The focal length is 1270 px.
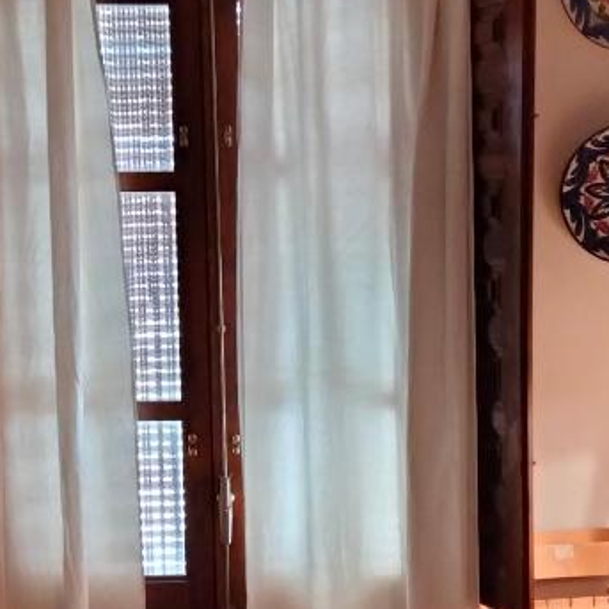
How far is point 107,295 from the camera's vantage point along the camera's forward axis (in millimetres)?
2546

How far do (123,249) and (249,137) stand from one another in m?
0.34

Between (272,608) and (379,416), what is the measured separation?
464mm

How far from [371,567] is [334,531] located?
12 cm

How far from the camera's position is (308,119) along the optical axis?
2564 mm

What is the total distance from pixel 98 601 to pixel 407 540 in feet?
2.15

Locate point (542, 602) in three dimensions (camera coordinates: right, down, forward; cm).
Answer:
(53, 67, 283)

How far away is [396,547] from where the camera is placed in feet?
8.82

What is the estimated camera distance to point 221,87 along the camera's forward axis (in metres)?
2.68

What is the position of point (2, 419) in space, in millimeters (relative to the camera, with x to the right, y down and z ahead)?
(-606, 232, 2529)

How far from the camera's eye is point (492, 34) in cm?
250

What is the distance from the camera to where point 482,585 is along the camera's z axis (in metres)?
2.68

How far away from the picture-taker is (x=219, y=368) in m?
2.72

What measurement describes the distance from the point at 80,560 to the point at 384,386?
2.34ft

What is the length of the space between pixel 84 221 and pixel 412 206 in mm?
663

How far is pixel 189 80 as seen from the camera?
267 centimetres

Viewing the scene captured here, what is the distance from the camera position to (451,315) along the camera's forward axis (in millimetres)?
2588

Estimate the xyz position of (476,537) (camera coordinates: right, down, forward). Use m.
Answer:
(0.36, 0.49, 2.64)
